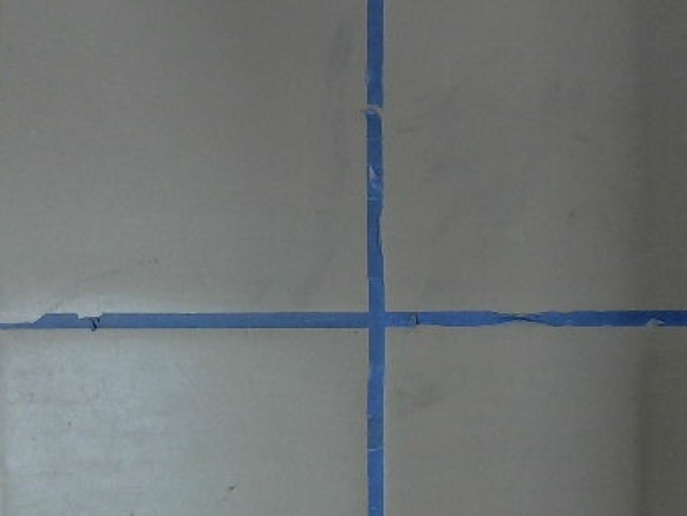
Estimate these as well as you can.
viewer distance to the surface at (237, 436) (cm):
49
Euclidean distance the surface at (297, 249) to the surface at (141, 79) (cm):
14
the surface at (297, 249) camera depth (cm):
48
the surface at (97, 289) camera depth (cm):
49
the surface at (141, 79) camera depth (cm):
48
